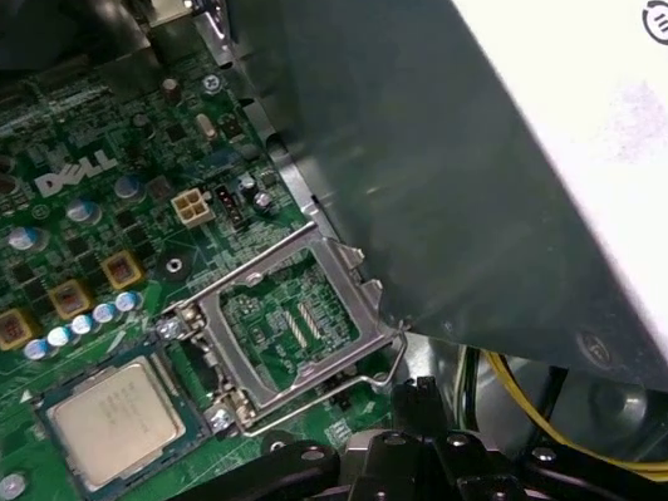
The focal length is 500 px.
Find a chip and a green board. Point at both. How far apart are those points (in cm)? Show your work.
Chip: at (123, 271), depth ~ 16.8 cm
Green board: at (148, 137), depth ~ 18.5 cm
Gap across the image ~ 4.8 cm
Depth gap = 18.5 - 16.8 = 1.7 cm
Total distance = sqrt(gap across the image**2 + depth gap**2) = sqrt(4.8**2 + 1.7**2) = 5.1 cm
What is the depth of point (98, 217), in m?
0.17
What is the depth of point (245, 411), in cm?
17.3
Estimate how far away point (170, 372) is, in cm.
16.9
